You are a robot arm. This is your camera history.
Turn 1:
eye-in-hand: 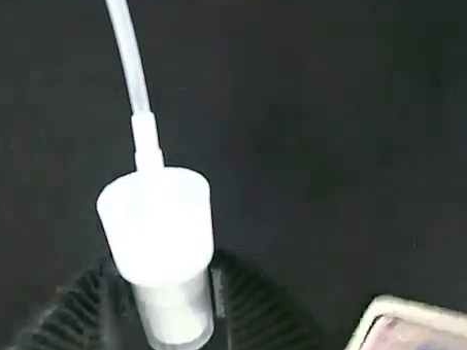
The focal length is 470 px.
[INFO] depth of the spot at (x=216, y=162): 0.19 metres
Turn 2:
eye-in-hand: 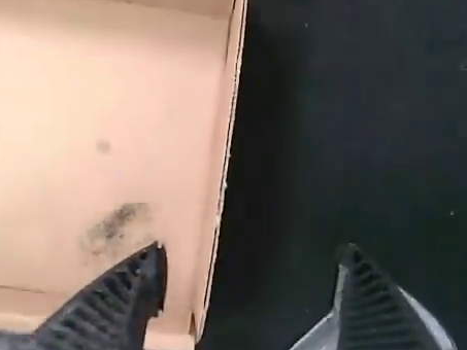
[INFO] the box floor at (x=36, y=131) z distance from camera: 0.21 metres
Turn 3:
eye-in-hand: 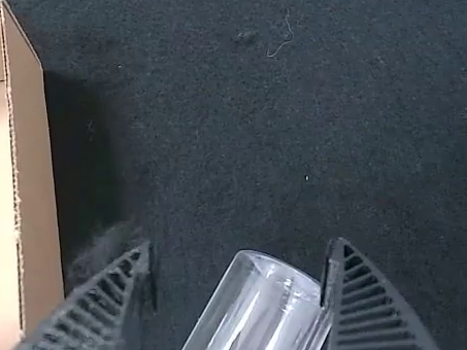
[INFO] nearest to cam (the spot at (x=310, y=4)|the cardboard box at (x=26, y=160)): the cardboard box at (x=26, y=160)
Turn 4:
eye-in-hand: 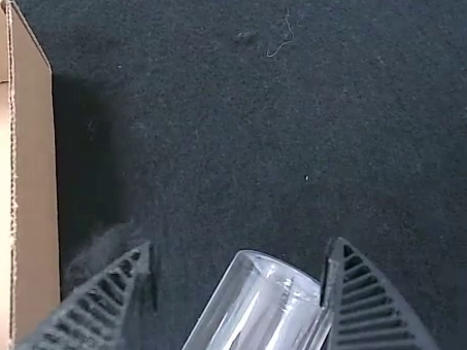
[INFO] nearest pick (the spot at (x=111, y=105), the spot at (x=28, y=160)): the spot at (x=28, y=160)
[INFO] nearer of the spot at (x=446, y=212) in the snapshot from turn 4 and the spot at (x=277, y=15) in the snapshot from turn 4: the spot at (x=446, y=212) in the snapshot from turn 4
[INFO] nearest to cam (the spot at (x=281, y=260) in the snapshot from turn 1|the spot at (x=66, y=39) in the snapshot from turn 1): the spot at (x=66, y=39) in the snapshot from turn 1
